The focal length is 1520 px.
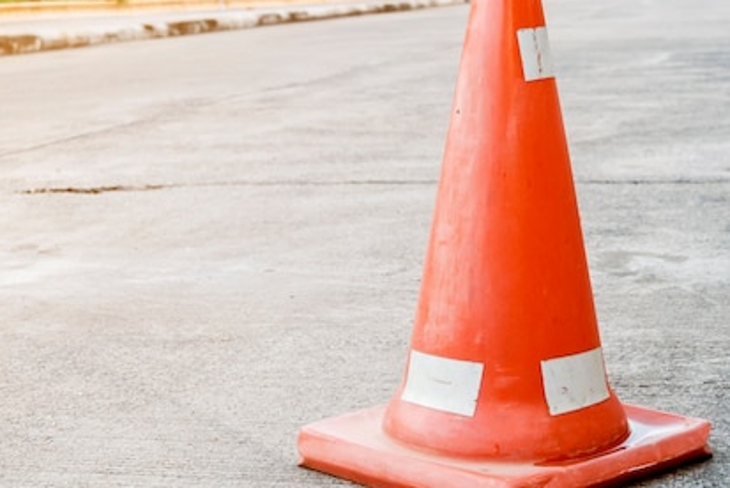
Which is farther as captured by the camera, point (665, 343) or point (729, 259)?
point (729, 259)

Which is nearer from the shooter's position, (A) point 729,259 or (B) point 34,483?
(B) point 34,483

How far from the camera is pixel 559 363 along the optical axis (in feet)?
8.21

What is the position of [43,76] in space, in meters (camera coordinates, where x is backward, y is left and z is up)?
(-12.90, 2.74, 1.43)

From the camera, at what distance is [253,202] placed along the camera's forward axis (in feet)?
18.2

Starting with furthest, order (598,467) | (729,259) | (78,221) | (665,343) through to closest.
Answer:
1. (78,221)
2. (729,259)
3. (665,343)
4. (598,467)

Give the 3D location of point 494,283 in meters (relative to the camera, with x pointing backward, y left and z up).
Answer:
(-2.52, -0.21, -0.07)

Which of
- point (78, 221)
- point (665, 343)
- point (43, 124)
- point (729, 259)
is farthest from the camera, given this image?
point (43, 124)

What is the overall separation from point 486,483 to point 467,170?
22.2 inches

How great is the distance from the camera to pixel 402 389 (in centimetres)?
262

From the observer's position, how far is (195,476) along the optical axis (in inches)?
98.9

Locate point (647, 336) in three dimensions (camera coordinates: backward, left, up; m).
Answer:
(-3.44, -0.63, -0.21)

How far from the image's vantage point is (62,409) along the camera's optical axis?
2.95 metres

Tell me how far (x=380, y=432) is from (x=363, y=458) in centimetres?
12

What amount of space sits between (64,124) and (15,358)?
532cm

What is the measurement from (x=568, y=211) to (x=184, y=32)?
69.4 ft

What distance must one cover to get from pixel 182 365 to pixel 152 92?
766cm

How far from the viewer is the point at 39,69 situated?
1400cm

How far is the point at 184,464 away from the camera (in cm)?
258

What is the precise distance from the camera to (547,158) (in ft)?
8.48

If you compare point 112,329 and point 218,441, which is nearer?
point 218,441

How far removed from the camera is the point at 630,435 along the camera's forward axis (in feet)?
8.33

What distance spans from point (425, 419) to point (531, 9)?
72 cm
